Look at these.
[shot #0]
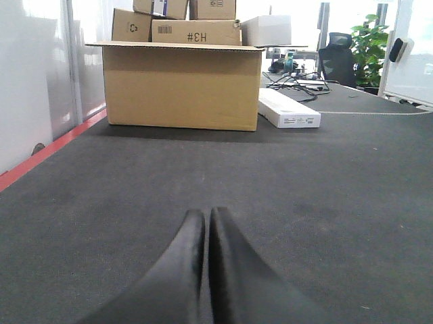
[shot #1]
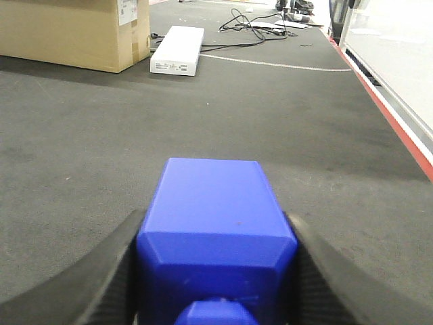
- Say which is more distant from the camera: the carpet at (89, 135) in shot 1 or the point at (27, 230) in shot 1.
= carpet at (89, 135) in shot 1
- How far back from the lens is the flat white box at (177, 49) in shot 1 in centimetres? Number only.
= 111.1
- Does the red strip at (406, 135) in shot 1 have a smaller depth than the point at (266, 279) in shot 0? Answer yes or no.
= no
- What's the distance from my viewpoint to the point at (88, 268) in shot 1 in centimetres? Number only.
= 8.3
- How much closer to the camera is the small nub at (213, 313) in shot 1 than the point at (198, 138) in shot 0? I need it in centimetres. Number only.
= 82.7
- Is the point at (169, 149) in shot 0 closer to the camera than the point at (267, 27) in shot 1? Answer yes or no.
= yes
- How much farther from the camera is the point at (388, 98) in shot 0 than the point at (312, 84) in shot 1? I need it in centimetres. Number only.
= 67.2
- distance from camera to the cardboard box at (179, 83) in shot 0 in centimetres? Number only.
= 94.8
